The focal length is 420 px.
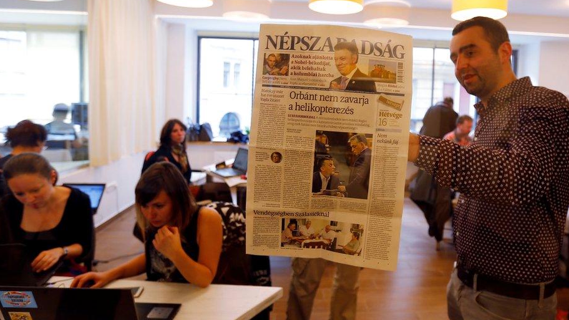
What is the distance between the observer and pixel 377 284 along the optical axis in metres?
3.33

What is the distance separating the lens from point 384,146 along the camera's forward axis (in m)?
0.84

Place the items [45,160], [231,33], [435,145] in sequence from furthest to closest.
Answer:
[231,33], [45,160], [435,145]

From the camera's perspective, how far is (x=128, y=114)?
512cm

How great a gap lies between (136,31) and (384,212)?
5.16 meters

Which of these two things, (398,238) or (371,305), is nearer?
(398,238)

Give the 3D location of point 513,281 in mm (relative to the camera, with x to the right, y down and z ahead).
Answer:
(600, 318, 1104)

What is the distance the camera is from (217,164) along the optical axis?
436cm

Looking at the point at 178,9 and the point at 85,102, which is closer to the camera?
the point at 85,102

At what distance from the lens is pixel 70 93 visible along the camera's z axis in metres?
4.22

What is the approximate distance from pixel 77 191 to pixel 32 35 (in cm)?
231

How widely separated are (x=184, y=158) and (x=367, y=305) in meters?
2.12

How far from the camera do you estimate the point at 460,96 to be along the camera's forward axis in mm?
1945

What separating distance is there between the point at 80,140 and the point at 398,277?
3397mm

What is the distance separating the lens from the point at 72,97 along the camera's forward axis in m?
4.24

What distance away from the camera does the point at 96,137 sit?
4.37 meters

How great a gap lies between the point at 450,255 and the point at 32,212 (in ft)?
11.7

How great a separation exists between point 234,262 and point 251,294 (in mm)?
332

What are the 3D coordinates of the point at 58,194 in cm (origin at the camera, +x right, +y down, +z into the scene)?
(-106, 16, 196)

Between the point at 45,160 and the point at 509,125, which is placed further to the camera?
the point at 45,160

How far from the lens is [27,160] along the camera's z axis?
186cm

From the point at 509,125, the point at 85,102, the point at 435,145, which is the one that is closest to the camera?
the point at 435,145

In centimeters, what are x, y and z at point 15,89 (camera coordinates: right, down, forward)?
(-218, -57, 340)
